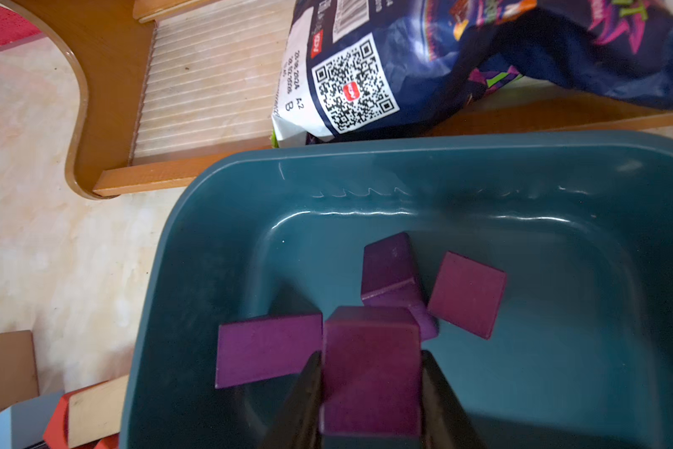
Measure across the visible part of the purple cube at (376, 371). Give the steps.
True size ≈ 2.8 cm
Edge pixels: (323, 370), (420, 372)
Size in pixels = √((420 - 323)² + (372 - 370)²) = 97 px
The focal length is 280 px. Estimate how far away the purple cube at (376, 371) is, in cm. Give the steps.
Distance from the camera = focal length · true size / size in pixels = 280 · 2.8 / 97 = 8.1 cm
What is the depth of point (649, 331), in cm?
12.8
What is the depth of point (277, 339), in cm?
16.4
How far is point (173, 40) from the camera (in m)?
0.286
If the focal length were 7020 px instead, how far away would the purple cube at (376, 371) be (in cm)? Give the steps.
Distance from the camera = focal length · true size / size in pixels = 7020 · 2.8 / 97 = 202.6 cm
